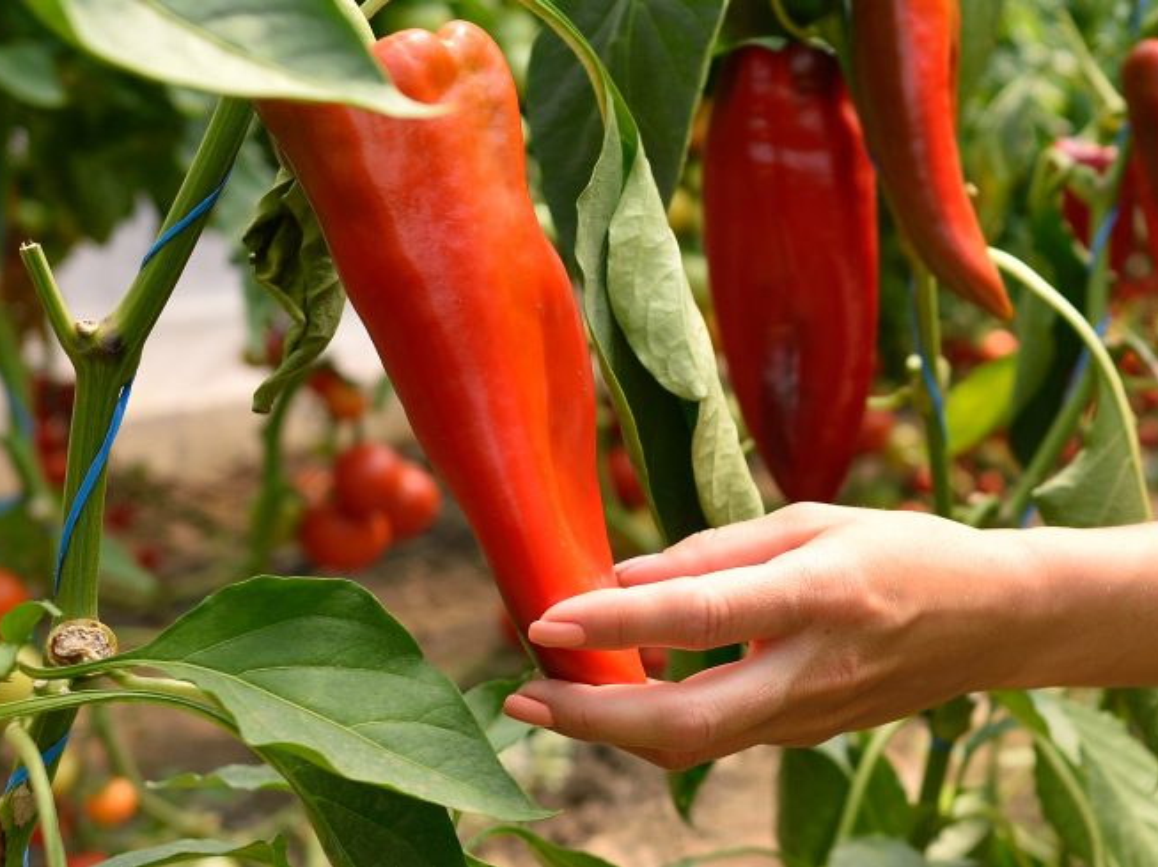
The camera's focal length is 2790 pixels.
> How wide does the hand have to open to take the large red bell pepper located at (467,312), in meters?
0.053 m.
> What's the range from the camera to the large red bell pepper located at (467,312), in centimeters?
76.4 cm.
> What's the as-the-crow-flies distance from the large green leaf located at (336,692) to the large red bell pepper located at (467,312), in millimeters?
111 mm.
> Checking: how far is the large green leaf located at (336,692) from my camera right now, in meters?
0.770 m.
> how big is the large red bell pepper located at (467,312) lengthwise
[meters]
0.185 m.
